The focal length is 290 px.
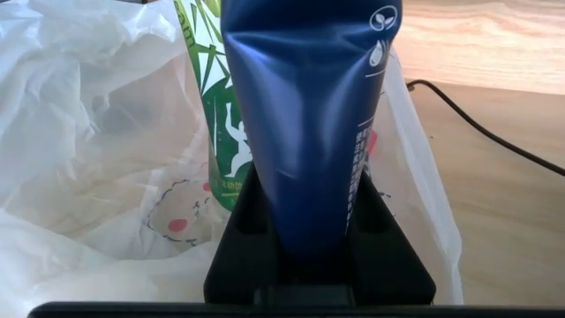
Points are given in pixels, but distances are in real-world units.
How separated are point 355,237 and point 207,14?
0.108 m

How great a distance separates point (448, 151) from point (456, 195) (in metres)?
0.059

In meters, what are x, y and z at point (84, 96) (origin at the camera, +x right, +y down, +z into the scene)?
(-0.118, -0.037, 0.171)

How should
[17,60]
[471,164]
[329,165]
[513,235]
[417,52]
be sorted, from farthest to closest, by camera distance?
1. [417,52]
2. [471,164]
3. [513,235]
4. [17,60]
5. [329,165]

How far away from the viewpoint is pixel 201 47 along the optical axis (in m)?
0.131

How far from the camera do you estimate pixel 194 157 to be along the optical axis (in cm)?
25.2

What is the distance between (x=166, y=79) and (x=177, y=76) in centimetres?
1.1

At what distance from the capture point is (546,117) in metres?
0.299

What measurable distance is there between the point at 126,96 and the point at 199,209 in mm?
93

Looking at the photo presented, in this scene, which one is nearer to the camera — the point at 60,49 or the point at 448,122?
the point at 60,49

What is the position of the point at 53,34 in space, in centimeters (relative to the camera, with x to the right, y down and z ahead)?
(-11.7, -6.3, 14.7)

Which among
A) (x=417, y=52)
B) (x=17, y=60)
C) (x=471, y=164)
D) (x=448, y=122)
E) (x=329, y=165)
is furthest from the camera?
(x=417, y=52)

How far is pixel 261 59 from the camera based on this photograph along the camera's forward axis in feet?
0.165

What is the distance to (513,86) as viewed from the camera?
39.7cm

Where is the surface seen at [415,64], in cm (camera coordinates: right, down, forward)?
(20.2, -14.1, 43.7)

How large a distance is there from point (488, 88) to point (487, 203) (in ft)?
0.734

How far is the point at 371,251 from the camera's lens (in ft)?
0.239

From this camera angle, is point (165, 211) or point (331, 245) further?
point (165, 211)

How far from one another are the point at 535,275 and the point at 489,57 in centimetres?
34.0

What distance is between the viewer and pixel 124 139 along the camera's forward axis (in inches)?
8.11

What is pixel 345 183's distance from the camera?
0.218 feet

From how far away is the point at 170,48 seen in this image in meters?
0.219

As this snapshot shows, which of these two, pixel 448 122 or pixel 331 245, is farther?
pixel 448 122
